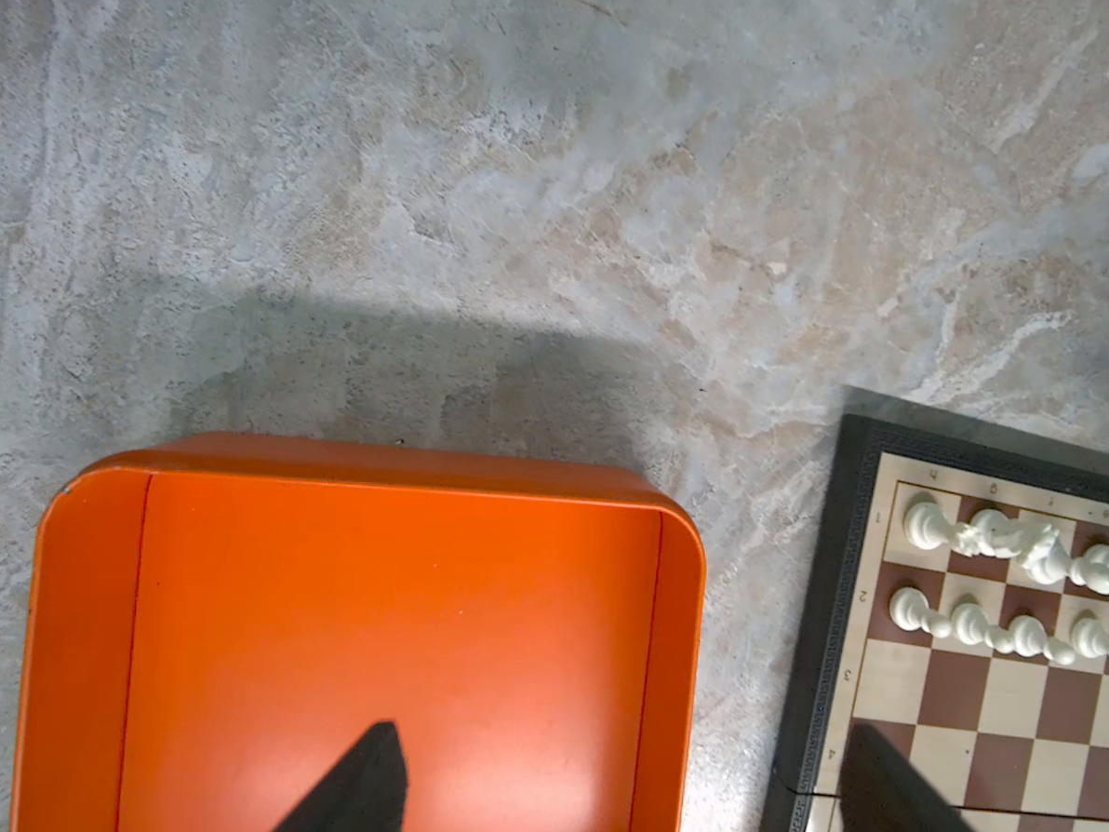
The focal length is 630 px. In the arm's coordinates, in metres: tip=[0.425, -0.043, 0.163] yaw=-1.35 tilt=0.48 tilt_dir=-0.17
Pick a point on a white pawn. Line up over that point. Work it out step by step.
White pawn: pixel (909, 608)
Going straight down, the gripper lands at: (536, 526)
Gap right in the picture ≈ 0.148 m
Gap up in the picture ≈ -0.034 m
Picture right, in the arm's axes = (cos(yaw), sin(yaw)) = (cos(-1.35), sin(-1.35)) = (0.219, -0.976)
Picture up, in the arm's axes = (-sin(yaw), cos(yaw)) = (0.976, 0.219)
Move = gap right · picture right + gap up · picture up = 0.148 · (0.219, -0.976) + (-0.034) · (0.976, 0.219) = (-0.001, -0.152) m
Target = tip + move = (0.425, -0.043) + (-0.001, -0.152) = (0.424, -0.195) m
Length of the move = √((-0.001)² + (-0.152)²) = 0.152 m
Lined up before moving (within 0.02 m)? 0.152 ≥ 0.02, so no
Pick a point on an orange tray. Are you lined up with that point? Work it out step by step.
Orange tray: pixel (276, 593)
Going straight down, the gripper lands at: (536, 526)
Gap right in the picture ≈ -0.093 m
Gap up in the picture ≈ -0.017 m
Picture right, in the arm's axes = (cos(yaw), sin(yaw)) = (cos(-1.35), sin(-1.35)) = (0.219, -0.976)
Picture up, in the arm's axes = (-sin(yaw), cos(yaw)) = (0.976, 0.219)
Move = gap right · picture right + gap up · picture up = -0.093 · (0.219, -0.976) + (-0.017) · (0.976, 0.219) = (-0.037, 0.087) m
Target = tip + move = (0.425, -0.043) + (-0.037, 0.087) = (0.388, 0.044) m
Length of the move = √((-0.037)² + 0.087²) = 0.095 m
Lined up (within 0.02 m)? 0.095 ≥ 0.02, so no
